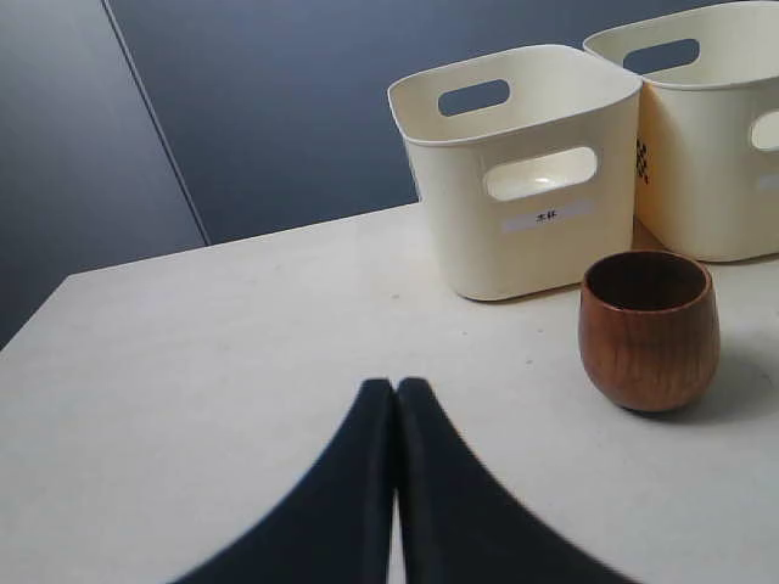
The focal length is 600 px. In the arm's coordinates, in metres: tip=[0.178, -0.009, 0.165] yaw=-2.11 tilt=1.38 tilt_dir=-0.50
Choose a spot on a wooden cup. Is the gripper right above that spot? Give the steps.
Wooden cup: pixel (645, 330)
Where the gripper would land: below the picture
Error right in the picture: about 0.115 m
Error up in the picture: about 0.177 m
Picture right, in the arm's axes = (cos(yaw), sin(yaw)) = (cos(-2.11), sin(-2.11)) = (-0.513, -0.858)
Picture up, in the arm's axes = (-sin(yaw), cos(yaw)) = (0.858, -0.513)
Move = error right * picture right + error up * picture up = 0.115 * (-0.513, -0.858) + 0.177 * (0.858, -0.513) = (0.093, -0.189) m
New position = tip + move = (0.178, -0.009) + (0.093, -0.189) = (0.271, -0.198) m
Distance to move = sqrt(0.093^2 + (-0.189)^2) = 0.211 m
Lined up (within 0.02 m)? 0.211 >= 0.02, so no
